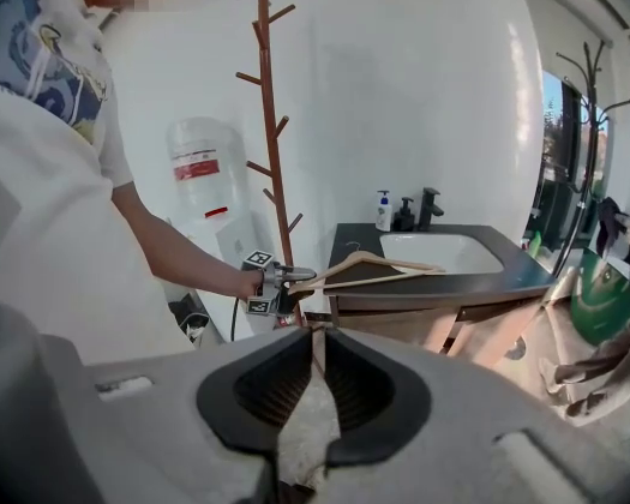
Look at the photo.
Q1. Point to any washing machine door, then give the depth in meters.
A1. Not in frame.

Q2. Find a rack. Give the pixel, then the depth in meters.
A2. [269, 143], 0.486 metres

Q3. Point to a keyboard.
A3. Not in view.

